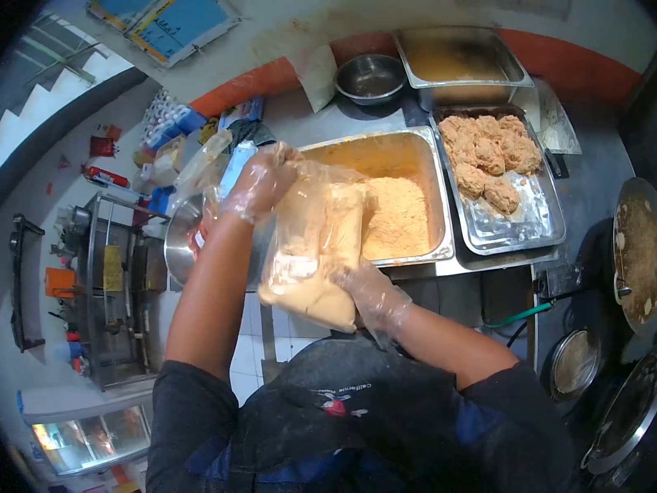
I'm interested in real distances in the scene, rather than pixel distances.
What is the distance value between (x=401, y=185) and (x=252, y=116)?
54.0 cm

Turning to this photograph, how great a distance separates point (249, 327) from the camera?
157.5 cm

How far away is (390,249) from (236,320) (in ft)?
1.12

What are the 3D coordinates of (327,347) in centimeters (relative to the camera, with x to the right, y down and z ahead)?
(-0.3, 16.0, 37.6)

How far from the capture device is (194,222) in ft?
2.31

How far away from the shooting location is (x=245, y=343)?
1.58 m

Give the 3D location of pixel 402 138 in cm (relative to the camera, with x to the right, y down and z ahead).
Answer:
(14.8, -22.0, 46.0)

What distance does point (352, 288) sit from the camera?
320 millimetres

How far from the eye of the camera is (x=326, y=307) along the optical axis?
0.33 metres

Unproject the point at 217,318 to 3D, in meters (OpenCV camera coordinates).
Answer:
(-0.141, 0.090, 0.287)

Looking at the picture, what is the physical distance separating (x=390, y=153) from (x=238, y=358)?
1.68 m

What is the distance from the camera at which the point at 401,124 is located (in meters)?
0.60

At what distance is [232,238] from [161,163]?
2.19 metres

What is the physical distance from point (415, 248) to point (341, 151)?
0.870 feet

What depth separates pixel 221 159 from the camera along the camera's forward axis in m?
0.71

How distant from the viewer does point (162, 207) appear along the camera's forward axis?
1967 mm

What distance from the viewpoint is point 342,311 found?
0.33 meters
